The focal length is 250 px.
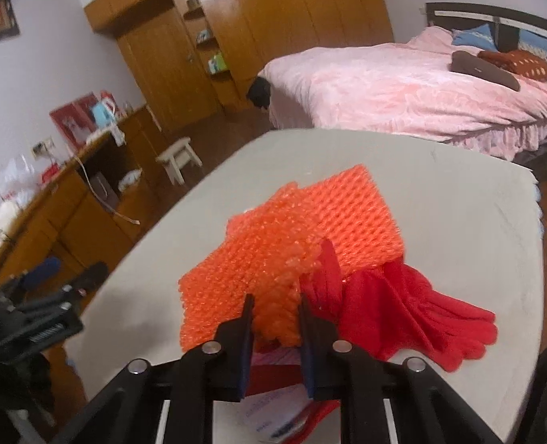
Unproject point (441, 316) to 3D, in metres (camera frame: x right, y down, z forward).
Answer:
(0.129, 0.071, 0.146)

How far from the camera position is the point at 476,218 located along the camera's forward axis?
0.21 metres

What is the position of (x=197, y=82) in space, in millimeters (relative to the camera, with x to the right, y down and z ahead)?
(-1102, -2057, 3053)

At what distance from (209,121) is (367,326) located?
11.306ft

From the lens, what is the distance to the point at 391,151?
1.166 feet

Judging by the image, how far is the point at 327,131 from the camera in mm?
475

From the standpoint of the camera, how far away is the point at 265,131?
6.870 feet

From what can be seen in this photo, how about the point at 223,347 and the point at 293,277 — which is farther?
the point at 293,277

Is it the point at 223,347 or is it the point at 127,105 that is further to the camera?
the point at 127,105

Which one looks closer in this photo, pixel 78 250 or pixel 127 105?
pixel 78 250

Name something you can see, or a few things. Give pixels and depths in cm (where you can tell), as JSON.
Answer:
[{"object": "printed paper", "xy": [275, 413]}, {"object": "beige table", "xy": [455, 206], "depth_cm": 23.7}]

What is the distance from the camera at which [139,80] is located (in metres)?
2.81

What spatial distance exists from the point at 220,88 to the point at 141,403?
136.97 inches

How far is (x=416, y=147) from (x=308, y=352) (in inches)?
15.43

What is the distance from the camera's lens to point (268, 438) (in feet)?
0.43

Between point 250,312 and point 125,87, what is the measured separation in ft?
12.70

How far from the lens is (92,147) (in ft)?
3.44

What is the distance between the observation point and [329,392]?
0.06m
